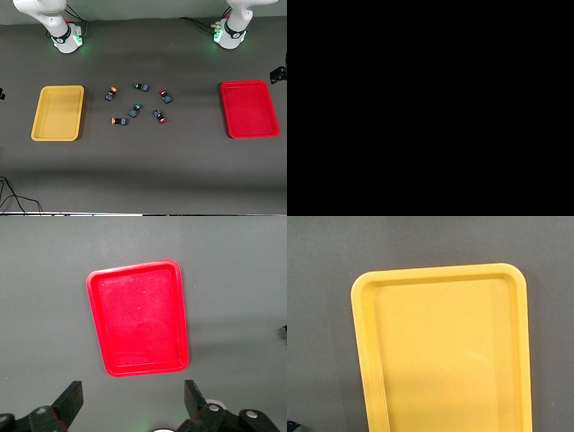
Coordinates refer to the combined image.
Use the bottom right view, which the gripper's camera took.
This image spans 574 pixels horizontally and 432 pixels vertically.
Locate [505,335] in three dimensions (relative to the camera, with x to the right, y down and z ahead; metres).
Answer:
(0.121, 0.019, 0.532)

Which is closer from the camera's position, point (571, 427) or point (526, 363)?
point (526, 363)

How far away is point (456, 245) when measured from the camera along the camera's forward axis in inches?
20.66

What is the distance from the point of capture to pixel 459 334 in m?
0.544

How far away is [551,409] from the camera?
1.774 feet

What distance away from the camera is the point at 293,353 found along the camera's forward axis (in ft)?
1.953

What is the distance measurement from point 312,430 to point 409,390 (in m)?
0.189

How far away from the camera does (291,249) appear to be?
1.861ft

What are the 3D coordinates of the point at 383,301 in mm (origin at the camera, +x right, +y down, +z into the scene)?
(-72, -36, 553)

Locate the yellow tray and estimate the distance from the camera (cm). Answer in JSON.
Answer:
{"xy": [442, 283], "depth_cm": 53.5}

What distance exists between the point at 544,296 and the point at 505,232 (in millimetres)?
116

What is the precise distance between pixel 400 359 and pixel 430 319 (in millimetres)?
84

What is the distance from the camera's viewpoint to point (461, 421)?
0.567 metres

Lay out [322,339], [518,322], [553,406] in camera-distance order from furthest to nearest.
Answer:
[322,339] → [553,406] → [518,322]

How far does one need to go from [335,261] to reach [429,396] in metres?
0.264

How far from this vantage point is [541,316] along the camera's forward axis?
52.0 centimetres

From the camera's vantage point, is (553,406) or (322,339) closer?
(553,406)

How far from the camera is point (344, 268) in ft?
1.832
